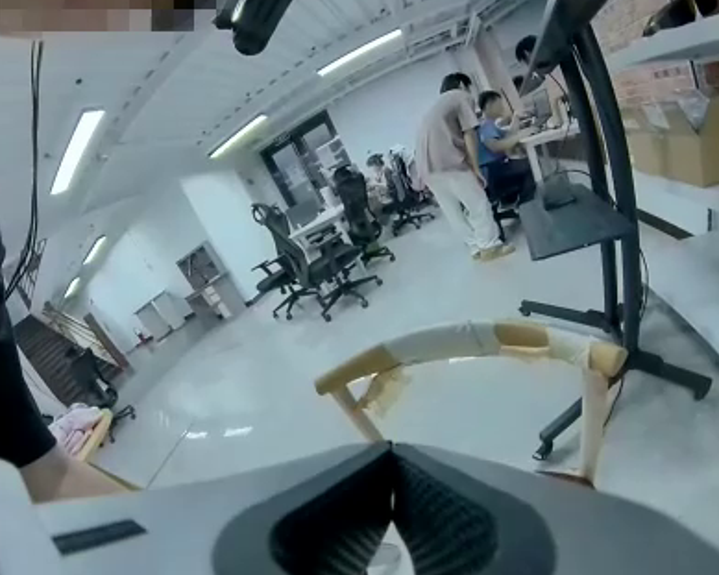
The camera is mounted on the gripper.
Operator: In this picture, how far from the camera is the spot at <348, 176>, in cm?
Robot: 278 cm, roughly.
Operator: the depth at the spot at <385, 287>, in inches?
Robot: Looks like 97 in.
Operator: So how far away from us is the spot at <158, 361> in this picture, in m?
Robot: It's about 4.10 m away.
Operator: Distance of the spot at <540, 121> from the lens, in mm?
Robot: 1996 mm.
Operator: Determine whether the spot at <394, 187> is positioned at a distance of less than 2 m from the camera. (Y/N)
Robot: N.
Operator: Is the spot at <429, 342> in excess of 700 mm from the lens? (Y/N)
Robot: N.
